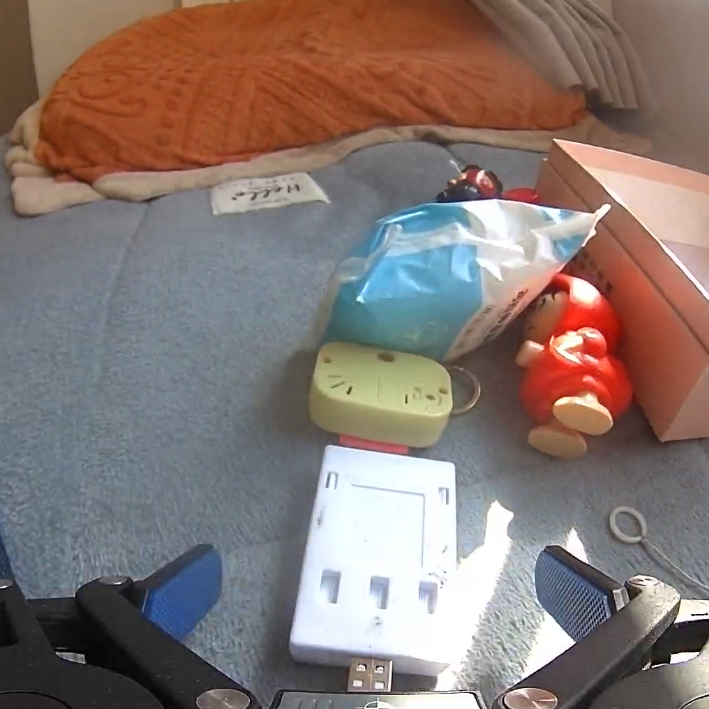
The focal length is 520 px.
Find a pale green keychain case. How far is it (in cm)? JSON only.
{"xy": [382, 393], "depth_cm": 19.1}
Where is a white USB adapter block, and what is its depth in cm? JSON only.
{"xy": [382, 564], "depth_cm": 15.1}
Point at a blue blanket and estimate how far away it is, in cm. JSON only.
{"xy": [95, 354], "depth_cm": 22.8}
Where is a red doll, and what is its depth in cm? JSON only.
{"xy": [573, 368], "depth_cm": 19.6}
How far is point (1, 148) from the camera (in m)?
0.405
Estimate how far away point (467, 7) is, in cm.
47.6
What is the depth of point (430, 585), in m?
0.144
